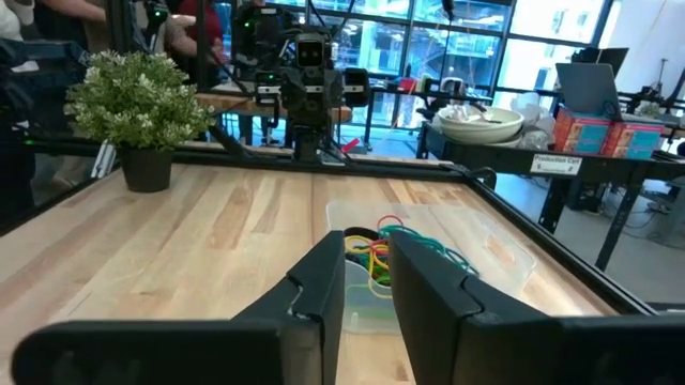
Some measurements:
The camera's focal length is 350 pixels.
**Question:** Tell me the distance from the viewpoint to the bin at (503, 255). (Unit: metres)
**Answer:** 0.498 metres

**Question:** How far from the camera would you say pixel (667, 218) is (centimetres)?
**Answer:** 263.5 centimetres

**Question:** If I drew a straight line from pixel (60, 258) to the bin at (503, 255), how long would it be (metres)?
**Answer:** 0.560 metres

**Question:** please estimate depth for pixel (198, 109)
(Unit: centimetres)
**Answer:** 54.2 centimetres

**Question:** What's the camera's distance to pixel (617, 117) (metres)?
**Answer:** 1.254 metres

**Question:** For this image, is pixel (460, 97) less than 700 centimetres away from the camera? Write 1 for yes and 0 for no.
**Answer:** 1

